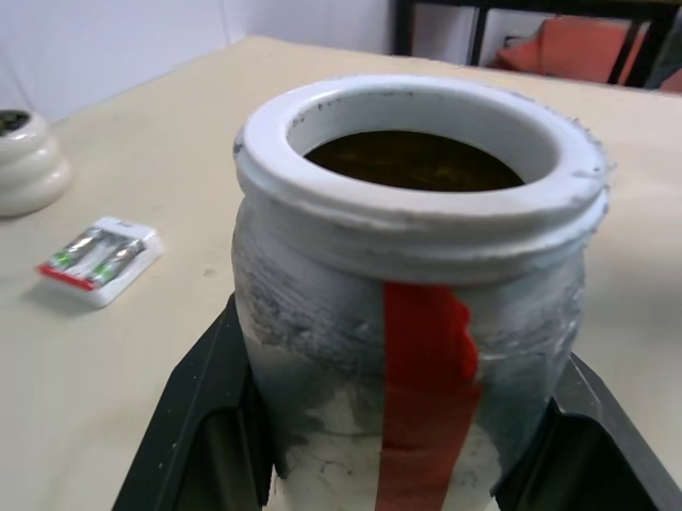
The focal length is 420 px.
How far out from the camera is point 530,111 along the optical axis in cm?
6.0

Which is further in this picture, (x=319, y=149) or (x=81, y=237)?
(x=81, y=237)

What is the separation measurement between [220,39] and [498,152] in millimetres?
815

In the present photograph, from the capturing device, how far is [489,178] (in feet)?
0.217

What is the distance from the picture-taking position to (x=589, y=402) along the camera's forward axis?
0.062 meters

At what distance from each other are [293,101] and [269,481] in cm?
6.2

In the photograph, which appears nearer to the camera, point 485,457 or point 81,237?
point 485,457

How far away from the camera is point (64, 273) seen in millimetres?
282

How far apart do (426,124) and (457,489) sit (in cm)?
5.6

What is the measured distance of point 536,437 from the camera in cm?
6.2

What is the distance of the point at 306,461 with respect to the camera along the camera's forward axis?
0.063 m

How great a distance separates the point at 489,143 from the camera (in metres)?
0.064

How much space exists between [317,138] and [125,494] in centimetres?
5.6

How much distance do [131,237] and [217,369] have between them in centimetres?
28.4

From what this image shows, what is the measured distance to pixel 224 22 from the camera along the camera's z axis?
0.741 m

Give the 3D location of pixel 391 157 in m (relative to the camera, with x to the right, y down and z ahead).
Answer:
(0.008, -0.017, 0.070)

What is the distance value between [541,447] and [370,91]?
5.9cm

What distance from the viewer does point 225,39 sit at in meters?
0.754

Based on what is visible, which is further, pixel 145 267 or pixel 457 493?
pixel 145 267

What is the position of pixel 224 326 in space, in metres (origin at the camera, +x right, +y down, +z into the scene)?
(-0.020, 0.012, 0.072)

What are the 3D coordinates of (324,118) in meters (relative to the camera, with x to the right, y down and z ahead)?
(-0.003, -0.021, 0.063)
